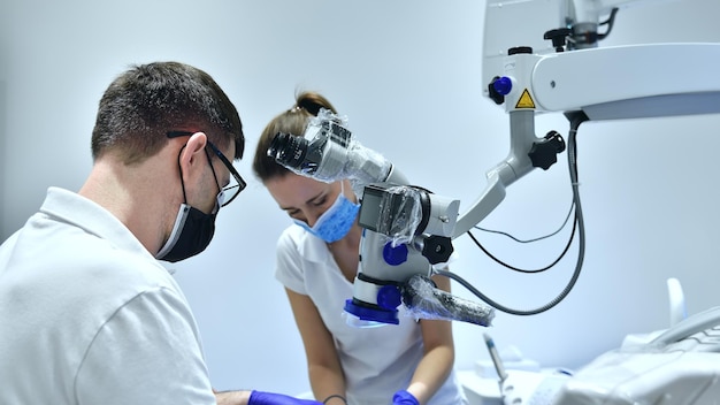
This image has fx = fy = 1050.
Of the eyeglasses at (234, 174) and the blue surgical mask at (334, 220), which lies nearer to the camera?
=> The eyeglasses.
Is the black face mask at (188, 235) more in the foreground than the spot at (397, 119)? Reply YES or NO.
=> YES
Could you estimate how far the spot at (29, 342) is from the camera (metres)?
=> Approximately 1.320m.
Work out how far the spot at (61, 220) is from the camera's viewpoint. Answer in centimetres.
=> Roughly 143.8cm from the viewpoint.
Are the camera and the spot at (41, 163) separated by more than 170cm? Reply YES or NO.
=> YES
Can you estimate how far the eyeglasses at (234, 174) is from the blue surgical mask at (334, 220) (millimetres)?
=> Close to 487mm.
